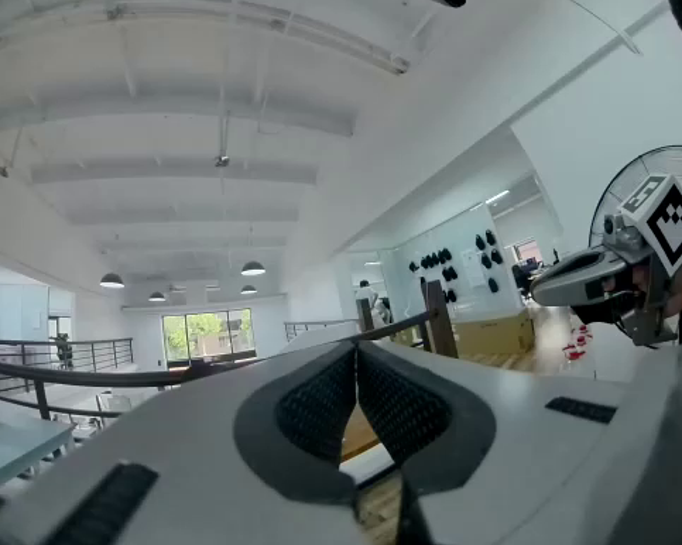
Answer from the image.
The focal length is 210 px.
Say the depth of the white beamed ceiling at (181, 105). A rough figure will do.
1.6 m.

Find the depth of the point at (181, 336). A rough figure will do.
5.7 m.

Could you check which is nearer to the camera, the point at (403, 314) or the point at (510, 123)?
The point at (510, 123).

